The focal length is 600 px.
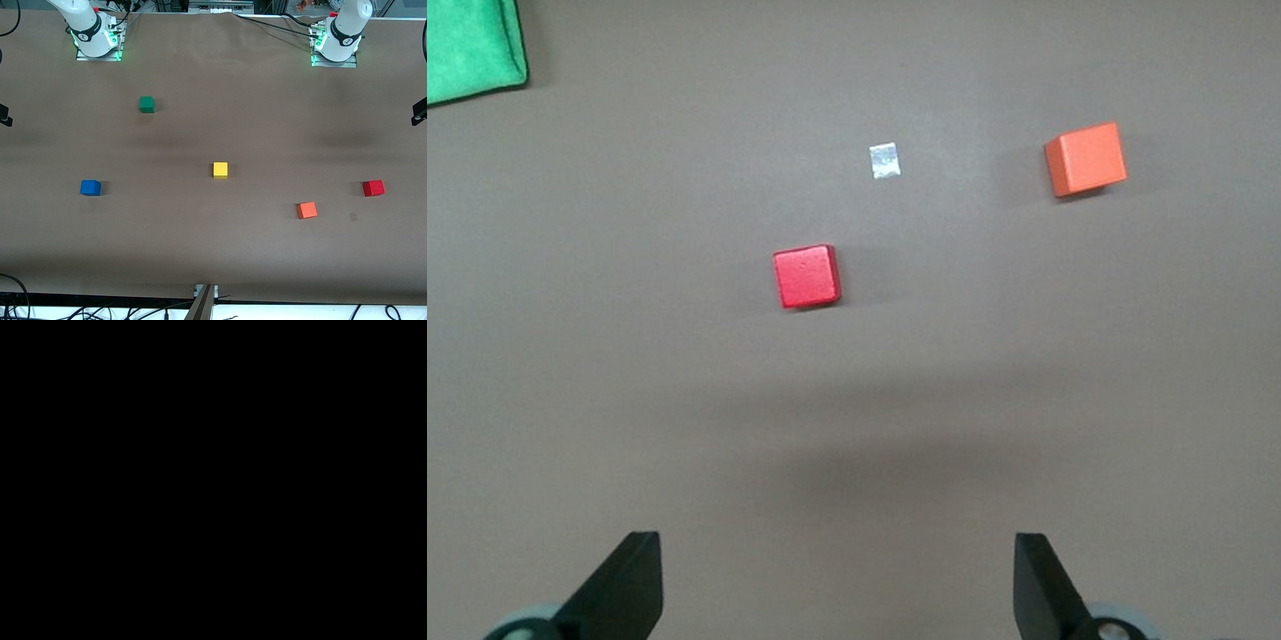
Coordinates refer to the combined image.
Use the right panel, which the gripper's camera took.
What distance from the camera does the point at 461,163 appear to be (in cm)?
57.5

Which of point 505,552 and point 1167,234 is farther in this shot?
point 505,552

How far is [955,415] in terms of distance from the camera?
22.63 inches

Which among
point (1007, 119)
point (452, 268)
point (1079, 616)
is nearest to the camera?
point (1079, 616)

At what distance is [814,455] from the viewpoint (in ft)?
1.93

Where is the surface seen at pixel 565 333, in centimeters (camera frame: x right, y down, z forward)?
(-27.8, 1.3, 58.8)

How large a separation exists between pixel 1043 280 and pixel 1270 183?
227 millimetres

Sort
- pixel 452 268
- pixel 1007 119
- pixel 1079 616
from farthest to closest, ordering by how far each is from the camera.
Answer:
pixel 452 268 > pixel 1007 119 > pixel 1079 616

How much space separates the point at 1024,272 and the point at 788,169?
0.24 metres

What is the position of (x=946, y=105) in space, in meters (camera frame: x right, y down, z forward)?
(0.084, -0.196, 0.545)

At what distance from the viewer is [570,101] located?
0.56 m

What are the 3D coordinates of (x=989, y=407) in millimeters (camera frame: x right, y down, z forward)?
(130, 84, 572)

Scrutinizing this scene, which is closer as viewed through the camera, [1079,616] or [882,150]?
[1079,616]

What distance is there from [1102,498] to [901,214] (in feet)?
1.11

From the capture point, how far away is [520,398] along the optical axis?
59.7cm

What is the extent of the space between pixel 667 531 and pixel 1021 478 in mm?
355

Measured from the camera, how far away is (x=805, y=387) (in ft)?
1.91

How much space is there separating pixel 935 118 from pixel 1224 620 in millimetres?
572

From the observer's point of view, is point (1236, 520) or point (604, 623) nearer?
point (604, 623)

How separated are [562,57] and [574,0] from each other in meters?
0.05

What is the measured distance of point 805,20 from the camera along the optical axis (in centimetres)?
54.3

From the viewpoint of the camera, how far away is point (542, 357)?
0.59 m

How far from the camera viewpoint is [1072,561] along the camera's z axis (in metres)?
0.58
